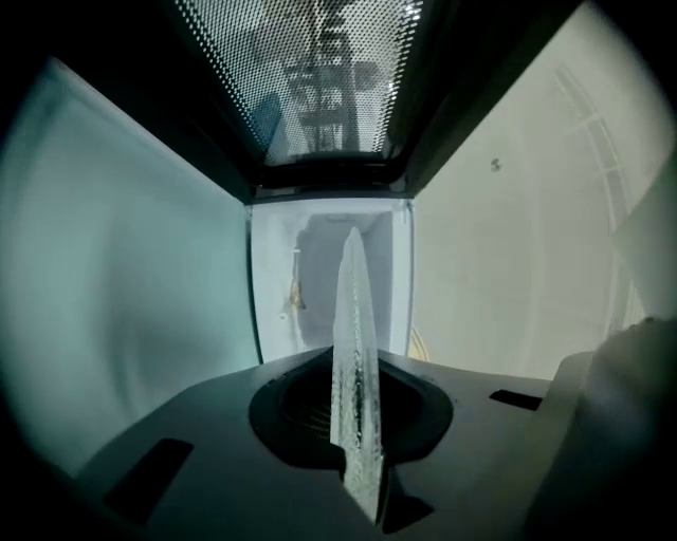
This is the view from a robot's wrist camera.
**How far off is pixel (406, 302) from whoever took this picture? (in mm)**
216

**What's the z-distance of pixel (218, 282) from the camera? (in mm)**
172

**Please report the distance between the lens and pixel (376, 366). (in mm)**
81

